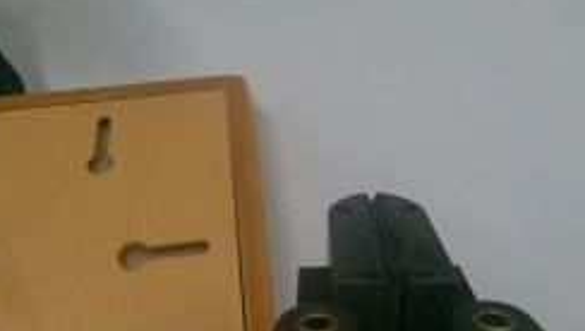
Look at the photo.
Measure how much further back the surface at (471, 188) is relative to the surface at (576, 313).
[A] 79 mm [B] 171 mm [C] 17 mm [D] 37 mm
D
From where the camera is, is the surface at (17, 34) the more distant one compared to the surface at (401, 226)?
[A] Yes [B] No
A
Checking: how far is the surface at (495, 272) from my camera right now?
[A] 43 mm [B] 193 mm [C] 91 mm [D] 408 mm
B
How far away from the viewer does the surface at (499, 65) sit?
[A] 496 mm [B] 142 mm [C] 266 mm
C
